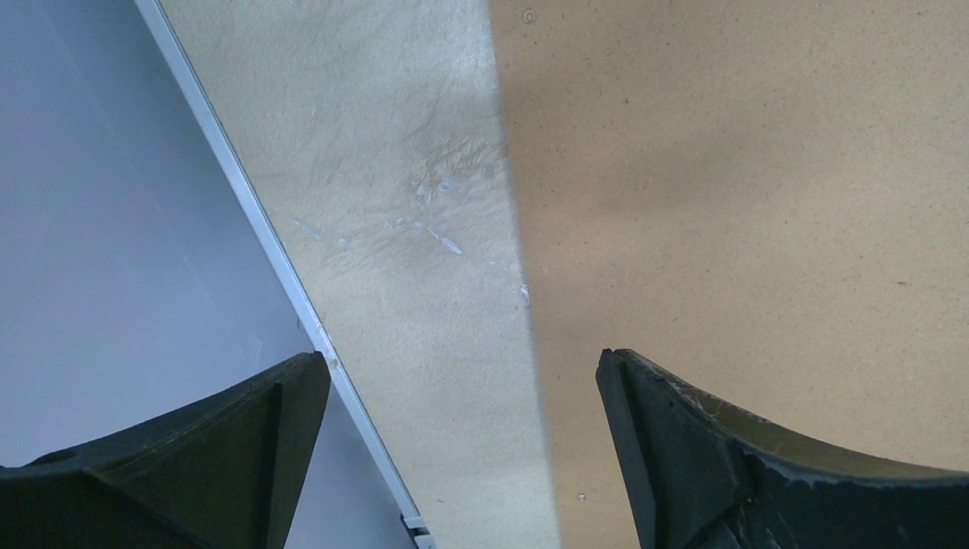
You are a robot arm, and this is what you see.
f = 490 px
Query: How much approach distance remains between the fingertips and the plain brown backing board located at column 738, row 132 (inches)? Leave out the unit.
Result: 3.3
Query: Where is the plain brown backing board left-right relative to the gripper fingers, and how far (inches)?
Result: 4.0 to the right
